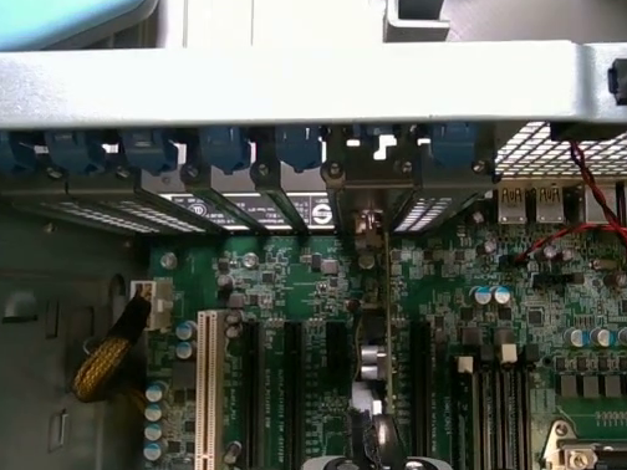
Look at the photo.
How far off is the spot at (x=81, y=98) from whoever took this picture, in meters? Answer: 0.102
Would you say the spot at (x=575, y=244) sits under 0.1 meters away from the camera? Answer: no
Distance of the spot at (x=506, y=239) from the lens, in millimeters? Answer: 239
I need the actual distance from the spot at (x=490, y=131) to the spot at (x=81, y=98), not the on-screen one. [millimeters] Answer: 105
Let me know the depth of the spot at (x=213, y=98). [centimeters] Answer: 10.0
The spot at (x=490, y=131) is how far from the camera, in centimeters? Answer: 13.9
